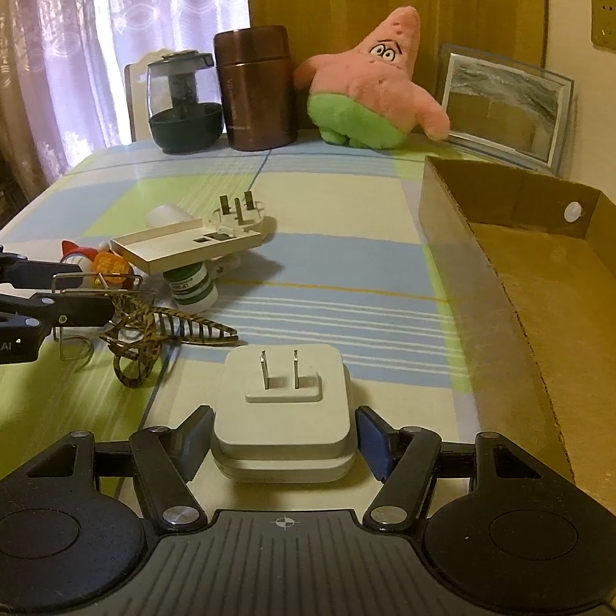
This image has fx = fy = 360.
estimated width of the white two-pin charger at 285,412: 51 millimetres.
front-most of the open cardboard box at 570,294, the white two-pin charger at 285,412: The white two-pin charger.
